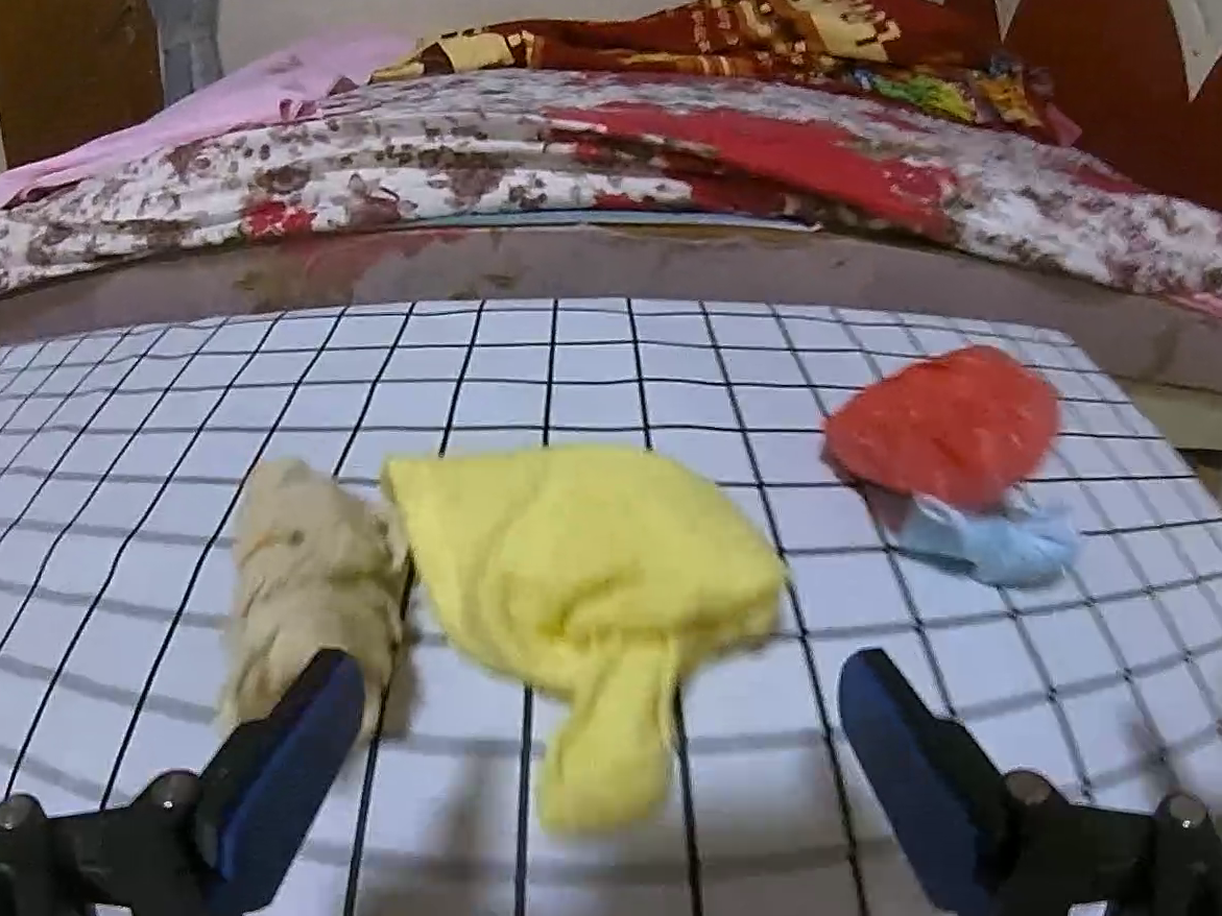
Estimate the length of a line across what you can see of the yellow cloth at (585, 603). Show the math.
True span ≈ 9.0 cm
Edge pixels: (475, 659), (748, 522)
Span in the image = √((748 - 475)² + (659 - 522)²) = 305 px
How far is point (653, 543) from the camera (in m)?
0.17
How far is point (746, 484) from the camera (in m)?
0.26
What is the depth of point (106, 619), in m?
0.19
